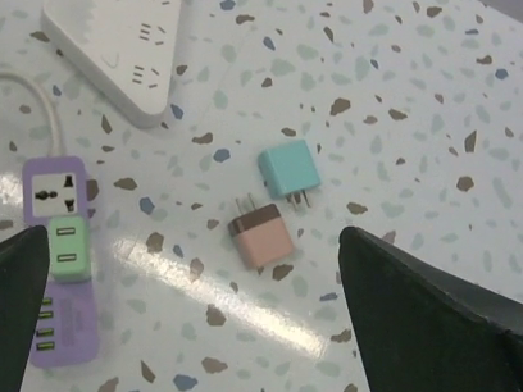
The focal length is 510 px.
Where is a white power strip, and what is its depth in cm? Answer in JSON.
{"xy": [114, 27], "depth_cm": 42.9}
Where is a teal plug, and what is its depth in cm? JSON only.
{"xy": [287, 165], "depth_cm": 43.0}
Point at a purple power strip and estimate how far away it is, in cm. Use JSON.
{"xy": [66, 341], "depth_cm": 36.5}
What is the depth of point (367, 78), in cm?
49.7
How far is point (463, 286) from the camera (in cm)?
9.7
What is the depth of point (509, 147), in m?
0.498
